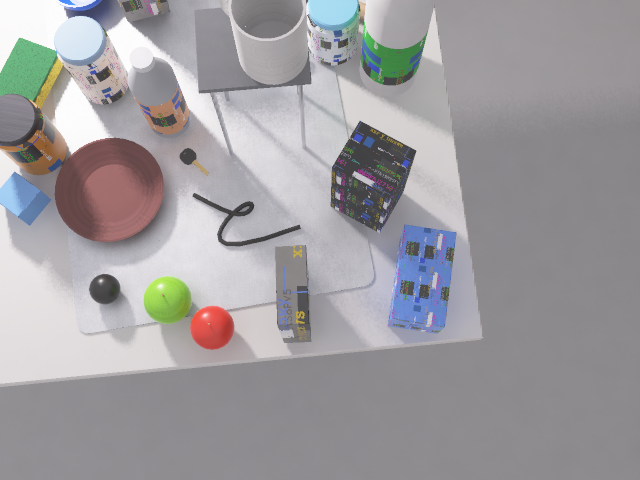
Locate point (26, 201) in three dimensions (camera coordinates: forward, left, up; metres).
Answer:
(1.154, 0.413, 0.054)

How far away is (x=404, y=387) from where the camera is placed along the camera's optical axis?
2051 millimetres

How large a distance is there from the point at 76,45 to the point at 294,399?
1177mm

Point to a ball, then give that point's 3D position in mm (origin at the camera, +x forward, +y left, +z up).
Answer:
(104, 289), at (1128, 296, -68)

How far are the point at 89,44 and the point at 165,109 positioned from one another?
0.431 feet

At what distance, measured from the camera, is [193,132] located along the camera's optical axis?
1.228 meters

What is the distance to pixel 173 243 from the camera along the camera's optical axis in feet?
3.894

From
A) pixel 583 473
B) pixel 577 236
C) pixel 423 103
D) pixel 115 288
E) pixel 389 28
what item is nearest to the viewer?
pixel 389 28

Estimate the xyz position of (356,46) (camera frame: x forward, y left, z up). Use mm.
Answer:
(1241, -55, 292)

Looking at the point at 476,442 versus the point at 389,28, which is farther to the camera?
the point at 476,442

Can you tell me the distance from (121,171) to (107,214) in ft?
0.222

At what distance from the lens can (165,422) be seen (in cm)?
203.3

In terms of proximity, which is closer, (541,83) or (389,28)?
(389,28)

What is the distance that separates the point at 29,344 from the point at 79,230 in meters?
0.174

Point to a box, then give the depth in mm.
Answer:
(422,279), 1100 mm

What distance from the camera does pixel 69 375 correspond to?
114.4 centimetres

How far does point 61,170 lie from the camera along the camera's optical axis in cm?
119.0

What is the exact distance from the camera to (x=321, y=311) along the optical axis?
116.5cm

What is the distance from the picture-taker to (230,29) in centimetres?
99.5
